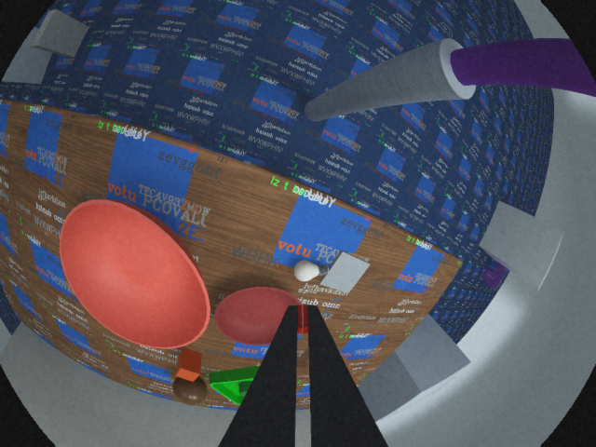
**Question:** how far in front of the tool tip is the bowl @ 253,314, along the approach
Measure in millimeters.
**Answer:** 101 mm more.

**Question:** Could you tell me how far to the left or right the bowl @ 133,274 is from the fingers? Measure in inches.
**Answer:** 7.7 in to the left to line up with the bowl @ 133,274.

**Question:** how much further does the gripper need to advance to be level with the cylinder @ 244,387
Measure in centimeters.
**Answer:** I'd say 9.5 cm.

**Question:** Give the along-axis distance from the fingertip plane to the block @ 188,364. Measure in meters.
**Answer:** I'd say 0.058 m.

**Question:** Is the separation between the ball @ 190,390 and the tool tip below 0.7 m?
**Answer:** yes

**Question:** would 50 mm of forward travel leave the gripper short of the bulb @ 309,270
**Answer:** yes

